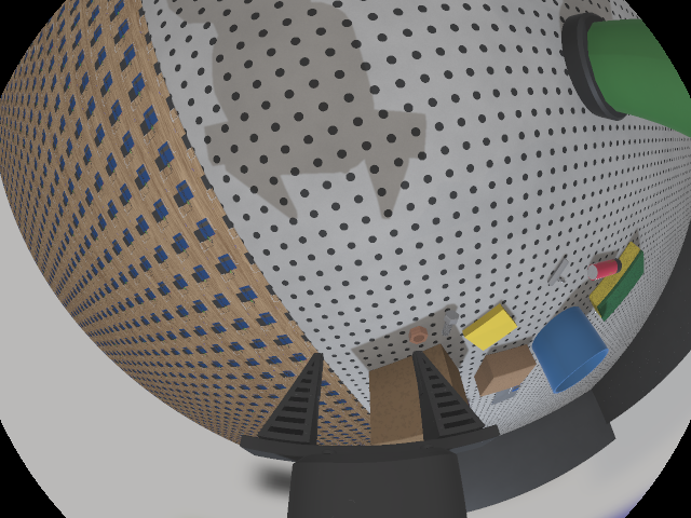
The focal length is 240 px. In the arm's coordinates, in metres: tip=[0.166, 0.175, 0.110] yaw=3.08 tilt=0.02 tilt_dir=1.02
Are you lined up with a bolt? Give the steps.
Bolt: at (449, 321)
Where the gripper would land: (364, 277)
Gap right in the image: about 0.076 m
Gap up in the image: about -0.039 m
Image right, in the arm's axes = (cos(yaw), sin(yaw)) = (cos(3.08), sin(3.08)) = (-0.998, 0.062)
Image up, in the arm's axes = (-sin(yaw), cos(yaw)) = (-0.062, -0.998)
Move = gap right * image right + gap up * image up = 0.076 * (-0.998, 0.062) + (-0.039) * (-0.062, -0.998) = (-0.073, 0.044) m
Target = tip + move = (0.166, 0.175) + (-0.073, 0.044) = (0.093, 0.219) m
Length of the move = sqrt((-0.073)^2 + 0.044^2) = 0.085 m
Lined up (within 0.02 m)? 0.085 >= 0.02, so no
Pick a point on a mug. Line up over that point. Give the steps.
Mug: at (568, 349)
Where the gripper would land: (364, 277)
Gap right in the image: about 0.241 m
Gap up in the image: about -0.074 m
Image right, in the arm's axes = (cos(yaw), sin(yaw)) = (cos(3.08), sin(3.08)) = (-0.998, 0.062)
Image up, in the arm's axes = (-sin(yaw), cos(yaw)) = (-0.062, -0.998)
Move = gap right * image right + gap up * image up = 0.241 * (-0.998, 0.062) + (-0.074) * (-0.062, -0.998) = (-0.236, 0.089) m
Target = tip + move = (0.166, 0.175) + (-0.236, 0.089) = (-0.070, 0.264) m
Length of the move = sqrt((-0.236)^2 + 0.089^2) = 0.252 m
Lined up already (within 0.02 m)? 0.252 >= 0.02, so no
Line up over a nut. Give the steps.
Nut: at (417, 331)
Where the gripper would land: (364, 277)
Gap right in the image: about 0.051 m
Gap up in the image: about -0.058 m
Image right, in the arm's axes = (cos(yaw), sin(yaw)) = (cos(3.08), sin(3.08)) = (-0.998, 0.062)
Image up, in the arm's axes = (-sin(yaw), cos(yaw)) = (-0.062, -0.998)
Move = gap right * image right + gap up * image up = 0.051 * (-0.998, 0.062) + (-0.058) * (-0.062, -0.998) = (-0.047, 0.061) m
Target = tip + move = (0.166, 0.175) + (-0.047, 0.061) = (0.119, 0.236) m
Length of the move = sqrt((-0.047)^2 + 0.061^2) = 0.077 m
Lined up already (within 0.02 m)? 0.077 >= 0.02, so no
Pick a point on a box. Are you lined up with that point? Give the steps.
Box: at (403, 397)
Where the gripper would land: (364, 277)
Gap right in the image: about 0.042 m
Gap up in the image: about -0.117 m
Image right, in the arm's axes = (cos(yaw), sin(yaw)) = (cos(3.08), sin(3.08)) = (-0.998, 0.062)
Image up, in the arm's axes = (-sin(yaw), cos(yaw)) = (-0.062, -0.998)
Move = gap right * image right + gap up * image up = 0.042 * (-0.998, 0.062) + (-0.117) * (-0.062, -0.998) = (-0.035, 0.119) m
Target = tip + move = (0.166, 0.175) + (-0.035, 0.119) = (0.131, 0.294) m
Length of the move = sqrt((-0.035)^2 + 0.119^2) = 0.124 m
Lined up (within 0.02 m)? 0.124 >= 0.02, so no
